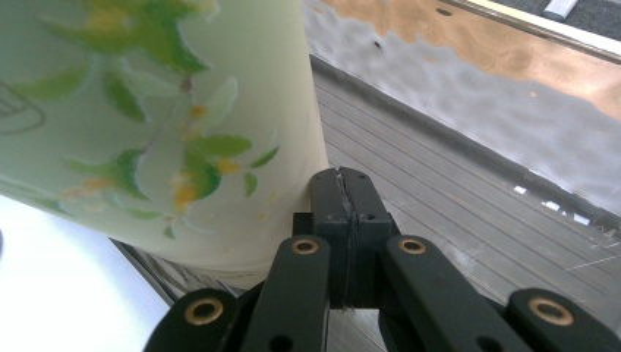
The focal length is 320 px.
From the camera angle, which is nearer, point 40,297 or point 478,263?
point 478,263

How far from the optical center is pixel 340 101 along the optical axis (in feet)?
0.672

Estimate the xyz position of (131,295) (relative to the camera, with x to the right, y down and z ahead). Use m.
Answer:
(-0.095, 0.064, 0.168)

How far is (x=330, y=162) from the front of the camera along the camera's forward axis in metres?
0.186

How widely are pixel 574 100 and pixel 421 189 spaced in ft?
0.247

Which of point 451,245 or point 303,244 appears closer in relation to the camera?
point 303,244

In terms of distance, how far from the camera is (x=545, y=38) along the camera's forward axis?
116 millimetres

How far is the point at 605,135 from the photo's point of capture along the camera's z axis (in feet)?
0.425

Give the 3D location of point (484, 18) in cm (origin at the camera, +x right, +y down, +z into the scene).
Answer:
(6.9, -6.2, 12.5)

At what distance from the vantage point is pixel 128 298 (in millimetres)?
168

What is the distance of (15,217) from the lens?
0.199 metres

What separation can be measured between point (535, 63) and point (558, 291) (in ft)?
0.333

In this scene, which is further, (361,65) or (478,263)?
(361,65)

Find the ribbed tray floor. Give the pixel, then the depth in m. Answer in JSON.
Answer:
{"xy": [440, 198], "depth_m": 0.170}

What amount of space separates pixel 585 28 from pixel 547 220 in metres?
1.212

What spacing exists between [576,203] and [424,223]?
0.249 ft

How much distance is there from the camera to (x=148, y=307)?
16.5 cm

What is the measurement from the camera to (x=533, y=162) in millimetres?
164
